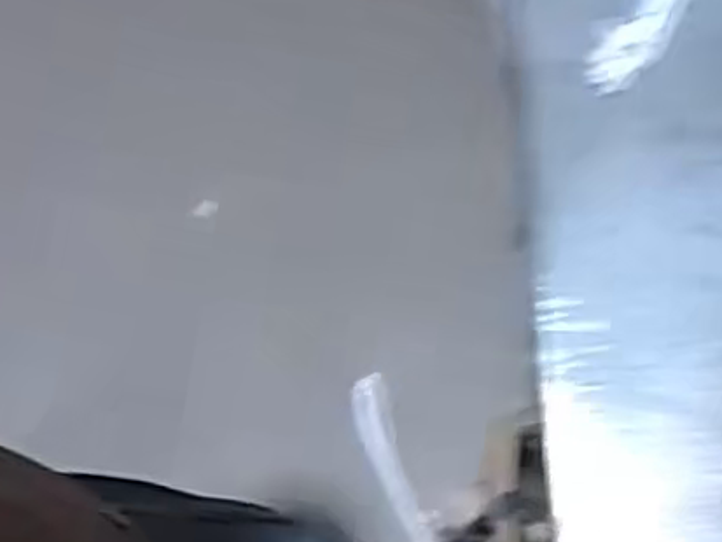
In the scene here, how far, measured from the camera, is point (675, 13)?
513 mm

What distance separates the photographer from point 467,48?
1551mm

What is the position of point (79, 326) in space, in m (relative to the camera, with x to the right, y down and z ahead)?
(-0.440, 0.086, 1.927)

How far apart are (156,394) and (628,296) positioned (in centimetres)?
152.1

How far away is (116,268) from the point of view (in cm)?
191.7

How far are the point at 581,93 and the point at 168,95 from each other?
1.46 meters

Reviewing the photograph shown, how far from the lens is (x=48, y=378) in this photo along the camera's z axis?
6.352 feet

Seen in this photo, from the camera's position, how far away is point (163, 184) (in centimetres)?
188.7

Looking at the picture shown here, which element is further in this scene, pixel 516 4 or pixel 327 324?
pixel 327 324

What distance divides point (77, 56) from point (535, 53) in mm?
1551

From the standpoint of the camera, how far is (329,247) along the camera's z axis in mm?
1778

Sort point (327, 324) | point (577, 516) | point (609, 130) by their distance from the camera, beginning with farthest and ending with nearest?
point (327, 324), point (609, 130), point (577, 516)

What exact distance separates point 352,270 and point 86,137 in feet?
1.66

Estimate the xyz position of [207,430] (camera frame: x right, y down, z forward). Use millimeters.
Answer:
(-237, 252, 1889)

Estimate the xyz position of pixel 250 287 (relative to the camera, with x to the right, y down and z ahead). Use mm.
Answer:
(-167, 25, 1847)

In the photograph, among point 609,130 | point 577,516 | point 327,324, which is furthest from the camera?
point 327,324

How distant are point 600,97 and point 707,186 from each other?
2.61 inches

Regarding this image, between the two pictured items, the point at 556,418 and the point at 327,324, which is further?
the point at 327,324

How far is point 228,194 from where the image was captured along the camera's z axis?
183.1 cm

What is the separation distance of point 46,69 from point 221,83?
0.32m

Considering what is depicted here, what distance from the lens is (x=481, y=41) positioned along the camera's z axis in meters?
1.51

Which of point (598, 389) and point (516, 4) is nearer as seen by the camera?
point (598, 389)

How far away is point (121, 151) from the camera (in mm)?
1932
